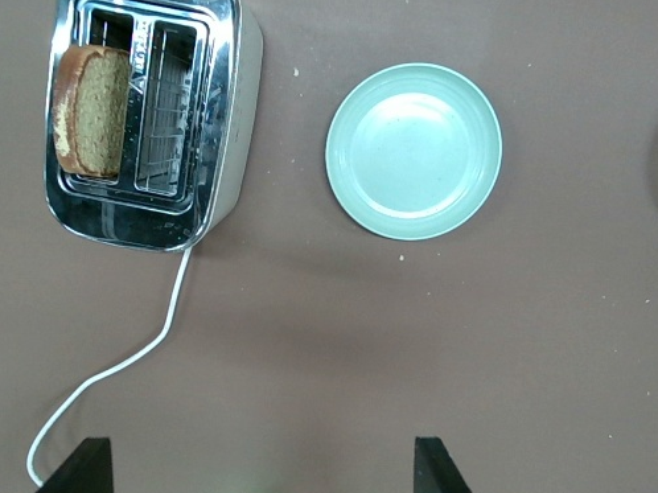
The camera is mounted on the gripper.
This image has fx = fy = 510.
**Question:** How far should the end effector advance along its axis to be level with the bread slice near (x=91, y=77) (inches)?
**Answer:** 10

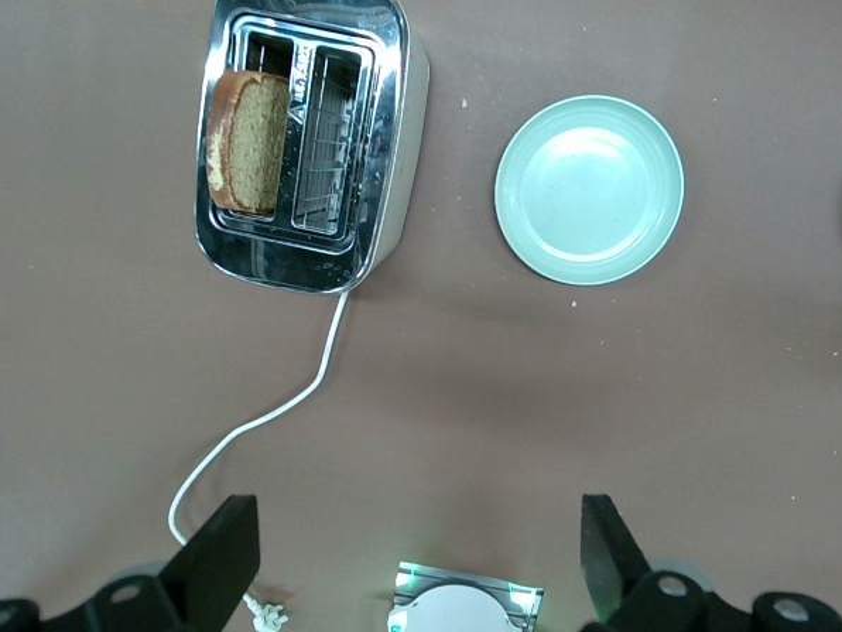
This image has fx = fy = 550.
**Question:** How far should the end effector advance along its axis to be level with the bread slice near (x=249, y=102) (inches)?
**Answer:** 10

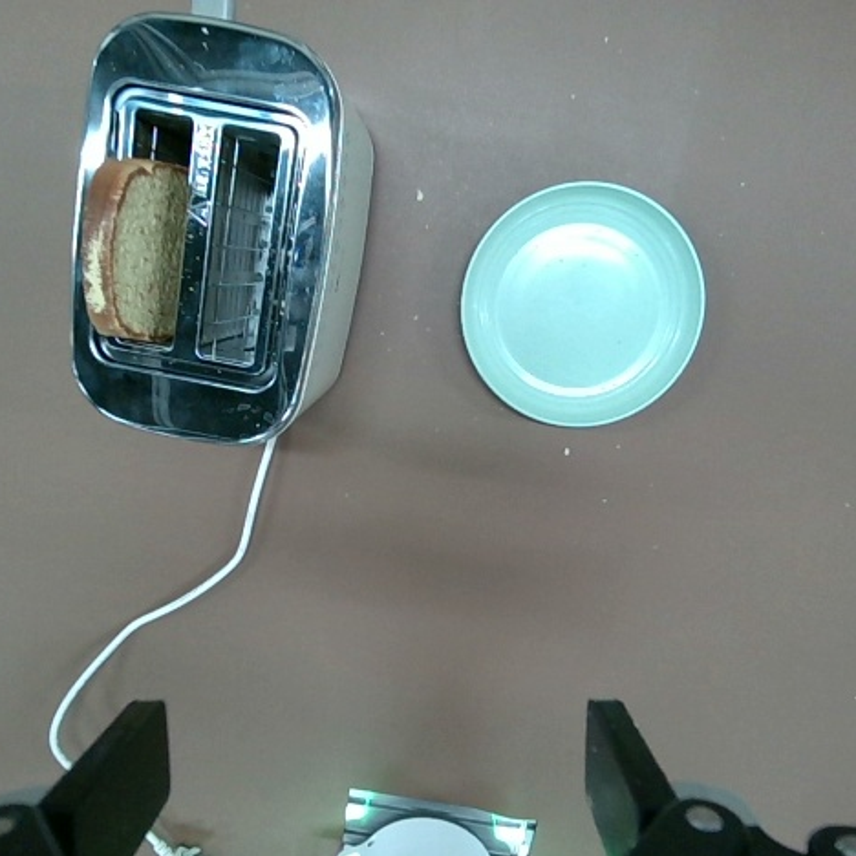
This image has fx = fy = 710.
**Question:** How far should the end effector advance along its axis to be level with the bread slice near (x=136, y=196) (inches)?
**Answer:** 10

